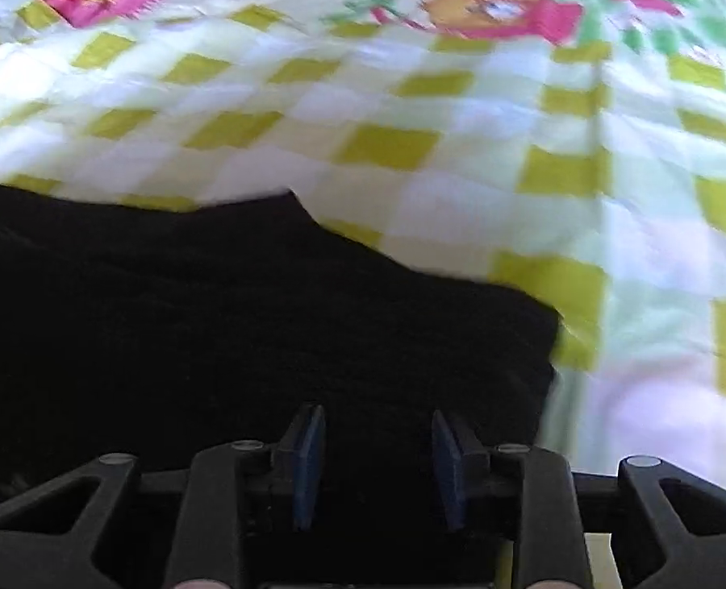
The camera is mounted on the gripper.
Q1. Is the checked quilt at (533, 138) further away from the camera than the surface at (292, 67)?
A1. No

